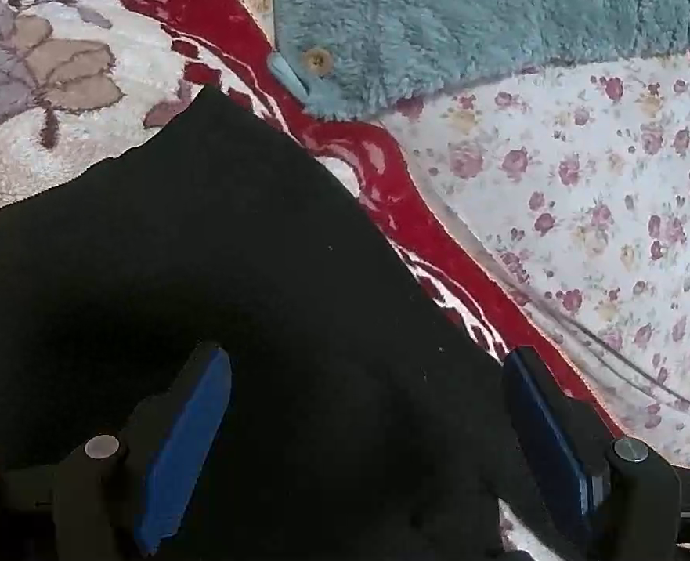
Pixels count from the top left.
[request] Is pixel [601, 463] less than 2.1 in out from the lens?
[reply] No
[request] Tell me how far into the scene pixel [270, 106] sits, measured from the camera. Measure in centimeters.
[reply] 33 cm
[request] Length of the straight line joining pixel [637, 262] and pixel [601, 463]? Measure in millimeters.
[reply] 480 mm
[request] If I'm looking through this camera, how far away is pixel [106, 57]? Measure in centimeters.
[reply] 24 cm
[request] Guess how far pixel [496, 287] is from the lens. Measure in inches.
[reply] 18 in
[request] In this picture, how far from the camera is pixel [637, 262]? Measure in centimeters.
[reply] 46 cm
